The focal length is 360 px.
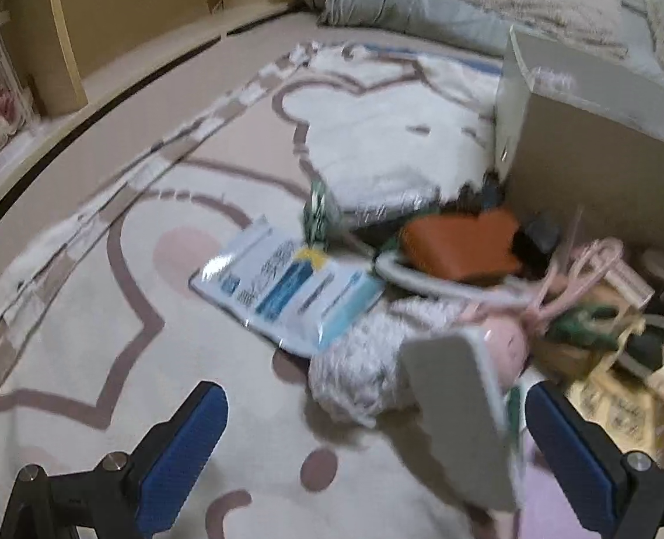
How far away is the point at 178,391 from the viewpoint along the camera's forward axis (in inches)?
6.18

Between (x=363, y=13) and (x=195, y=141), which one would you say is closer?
(x=195, y=141)

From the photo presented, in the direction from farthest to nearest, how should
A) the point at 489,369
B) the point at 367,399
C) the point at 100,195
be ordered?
the point at 100,195 → the point at 367,399 → the point at 489,369

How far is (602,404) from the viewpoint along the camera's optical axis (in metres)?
0.122

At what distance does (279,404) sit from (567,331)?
137mm

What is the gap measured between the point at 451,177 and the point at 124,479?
0.962ft

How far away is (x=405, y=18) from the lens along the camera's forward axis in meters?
0.599

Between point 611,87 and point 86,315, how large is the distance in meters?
0.566

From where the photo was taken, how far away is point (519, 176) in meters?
0.211

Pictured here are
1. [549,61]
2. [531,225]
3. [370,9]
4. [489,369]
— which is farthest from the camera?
[370,9]

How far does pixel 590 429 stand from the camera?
0.066 meters

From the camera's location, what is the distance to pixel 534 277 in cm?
17.9

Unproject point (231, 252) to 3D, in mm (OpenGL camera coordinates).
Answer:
(-61, 11, -212)

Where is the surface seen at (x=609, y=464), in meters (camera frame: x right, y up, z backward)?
(0.061, -0.044, -0.053)

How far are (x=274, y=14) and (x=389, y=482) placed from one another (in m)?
0.948

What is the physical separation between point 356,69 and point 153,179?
11.74 inches

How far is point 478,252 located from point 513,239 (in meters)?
0.029

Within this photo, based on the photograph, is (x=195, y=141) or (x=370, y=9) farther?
(x=370, y=9)

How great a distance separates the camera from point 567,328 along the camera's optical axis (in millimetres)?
135

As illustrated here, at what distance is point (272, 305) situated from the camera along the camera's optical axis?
19.0 centimetres

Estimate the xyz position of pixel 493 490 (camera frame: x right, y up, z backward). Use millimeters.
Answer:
(61, -86, -109)

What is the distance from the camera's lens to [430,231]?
7.02 inches
